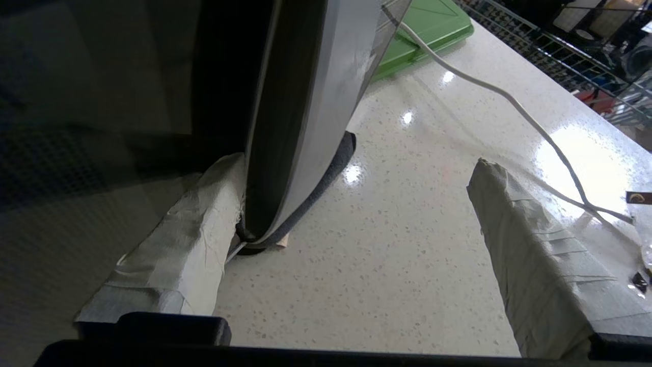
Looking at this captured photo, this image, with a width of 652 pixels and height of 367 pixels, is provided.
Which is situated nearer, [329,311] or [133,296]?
[133,296]

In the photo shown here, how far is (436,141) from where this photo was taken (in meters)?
0.420

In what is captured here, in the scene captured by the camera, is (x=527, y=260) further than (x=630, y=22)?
No

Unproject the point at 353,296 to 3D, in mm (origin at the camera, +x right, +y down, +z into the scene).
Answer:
(22, 99, 292)

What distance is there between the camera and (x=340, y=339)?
270mm

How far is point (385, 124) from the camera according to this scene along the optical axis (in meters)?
0.416

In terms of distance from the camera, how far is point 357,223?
1.088 feet

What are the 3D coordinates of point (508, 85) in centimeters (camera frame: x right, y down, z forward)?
(27.7, -15.2, 49.9)

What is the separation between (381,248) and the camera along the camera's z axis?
32.5cm

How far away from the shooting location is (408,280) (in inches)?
12.43

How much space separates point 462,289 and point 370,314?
0.347 ft

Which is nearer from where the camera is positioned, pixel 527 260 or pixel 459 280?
pixel 527 260

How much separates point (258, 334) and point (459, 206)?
0.258 meters

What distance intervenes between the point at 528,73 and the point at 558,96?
5.8cm

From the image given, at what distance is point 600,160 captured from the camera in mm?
468

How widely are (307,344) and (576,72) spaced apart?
3.152ft

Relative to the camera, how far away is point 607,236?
40.5 centimetres

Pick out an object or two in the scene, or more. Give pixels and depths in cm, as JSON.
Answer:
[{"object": "speckled stone countertop", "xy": [397, 244], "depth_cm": 33.2}]
